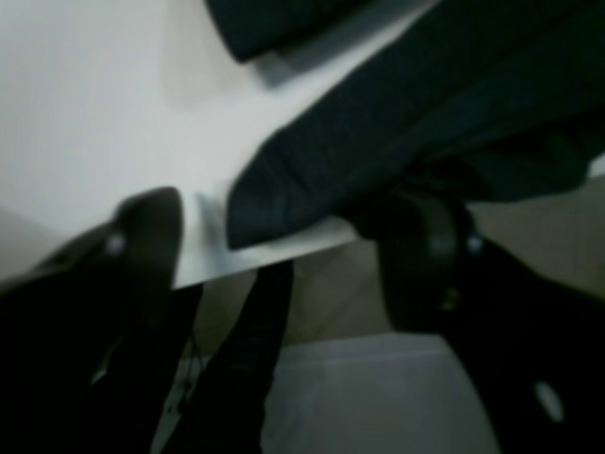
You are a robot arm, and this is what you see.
Compare the depth of pixel (559, 68) and pixel (325, 233). Which is farther?
pixel (325, 233)
Which is more close to camera, pixel (208, 100) or pixel (328, 227)?
pixel (208, 100)
What's the camera's distance to pixel (456, 150)?
93 mm
